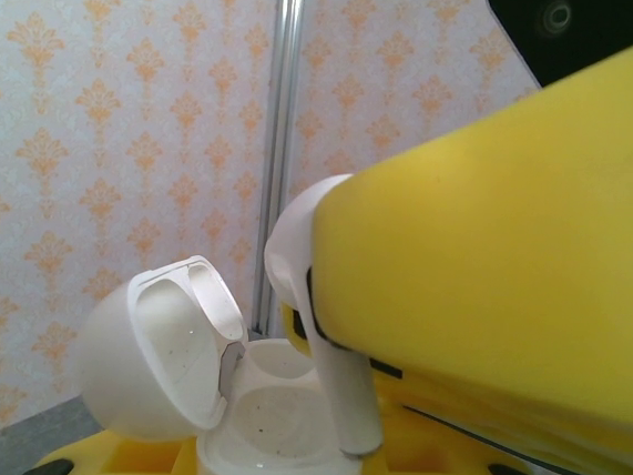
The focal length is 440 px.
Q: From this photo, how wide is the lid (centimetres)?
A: A grasp on the lid requires a jaw opening of about 2.4 cm.
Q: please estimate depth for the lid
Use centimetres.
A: The range from the camera to the lid is 6.3 cm.
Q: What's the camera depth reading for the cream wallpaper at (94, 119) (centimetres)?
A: Looking through the camera, the cream wallpaper at (94, 119) is about 55.0 cm away.
